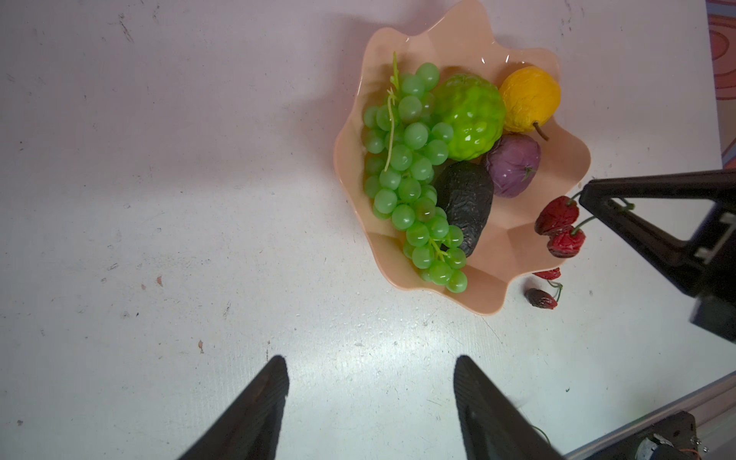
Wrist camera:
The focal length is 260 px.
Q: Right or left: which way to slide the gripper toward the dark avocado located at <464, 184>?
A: Right
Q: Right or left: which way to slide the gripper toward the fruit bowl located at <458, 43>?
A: Right
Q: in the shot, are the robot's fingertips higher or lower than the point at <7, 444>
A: Higher
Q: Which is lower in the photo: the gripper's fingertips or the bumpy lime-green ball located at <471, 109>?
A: The gripper's fingertips
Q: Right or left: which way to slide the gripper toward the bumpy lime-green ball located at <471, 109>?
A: Right
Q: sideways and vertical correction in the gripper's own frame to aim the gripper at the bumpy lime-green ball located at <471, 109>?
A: 8.7 cm right / 7.3 cm up
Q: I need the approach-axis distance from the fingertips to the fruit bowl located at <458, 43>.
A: 22.5 cm
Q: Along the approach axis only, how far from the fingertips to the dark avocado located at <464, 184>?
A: 16.2 cm
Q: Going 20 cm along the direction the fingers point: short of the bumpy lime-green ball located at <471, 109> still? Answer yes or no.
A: No
